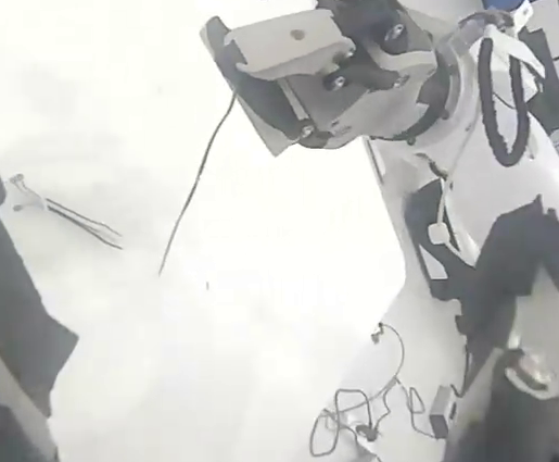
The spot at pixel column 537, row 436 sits 8 cm from the camera.
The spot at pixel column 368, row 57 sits 20 cm from the camera.
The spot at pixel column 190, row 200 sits 49 cm from the camera.
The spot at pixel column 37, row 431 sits 8 cm from the camera.
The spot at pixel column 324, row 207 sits 72 cm from the camera.
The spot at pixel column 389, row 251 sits 88 cm from the camera.
